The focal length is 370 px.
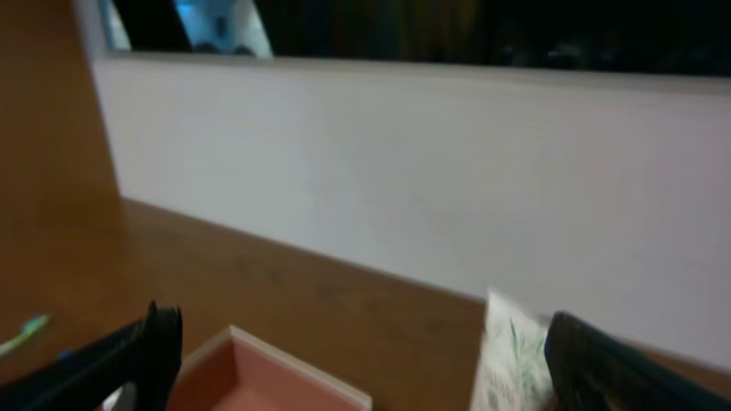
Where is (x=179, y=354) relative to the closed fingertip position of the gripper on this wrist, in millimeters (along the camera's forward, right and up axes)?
(1, -47, -4)

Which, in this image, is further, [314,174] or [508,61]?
[314,174]

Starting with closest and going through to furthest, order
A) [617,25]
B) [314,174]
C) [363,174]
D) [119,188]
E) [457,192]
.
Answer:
[617,25] < [457,192] < [363,174] < [314,174] < [119,188]

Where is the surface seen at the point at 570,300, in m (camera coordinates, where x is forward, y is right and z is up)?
(0.575, 0.326, -0.152)

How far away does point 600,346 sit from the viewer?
0.075 meters

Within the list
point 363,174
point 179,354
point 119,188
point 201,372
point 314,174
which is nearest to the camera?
point 179,354

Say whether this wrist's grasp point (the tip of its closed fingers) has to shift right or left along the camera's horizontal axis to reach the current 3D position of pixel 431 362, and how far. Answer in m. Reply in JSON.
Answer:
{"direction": "right", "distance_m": 0.095}

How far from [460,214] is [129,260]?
62.4 centimetres

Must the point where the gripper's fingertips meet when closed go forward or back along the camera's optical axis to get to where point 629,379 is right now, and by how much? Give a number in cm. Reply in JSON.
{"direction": "back", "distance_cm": 2.8}

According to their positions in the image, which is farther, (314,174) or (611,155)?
(314,174)

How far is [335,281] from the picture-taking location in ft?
2.207

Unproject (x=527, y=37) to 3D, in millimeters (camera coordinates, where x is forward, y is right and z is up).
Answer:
(501, 225, 227)

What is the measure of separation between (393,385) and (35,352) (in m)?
0.486

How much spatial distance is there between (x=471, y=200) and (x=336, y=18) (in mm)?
370

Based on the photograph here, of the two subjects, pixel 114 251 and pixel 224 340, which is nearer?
pixel 224 340

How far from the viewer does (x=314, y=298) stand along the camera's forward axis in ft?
2.055

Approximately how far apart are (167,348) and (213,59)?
30.04 inches

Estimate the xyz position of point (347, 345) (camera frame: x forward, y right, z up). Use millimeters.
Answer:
(534, -21, -204)

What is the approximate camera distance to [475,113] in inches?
21.25

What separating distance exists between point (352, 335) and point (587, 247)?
367 millimetres

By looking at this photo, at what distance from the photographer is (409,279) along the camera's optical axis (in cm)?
68.8

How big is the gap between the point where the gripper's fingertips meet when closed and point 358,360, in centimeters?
45.1

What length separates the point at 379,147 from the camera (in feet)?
2.056

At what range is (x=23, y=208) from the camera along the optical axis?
2.709ft

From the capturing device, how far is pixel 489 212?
0.582 m

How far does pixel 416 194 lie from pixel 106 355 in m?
0.578

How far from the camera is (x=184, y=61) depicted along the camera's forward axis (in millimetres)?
762
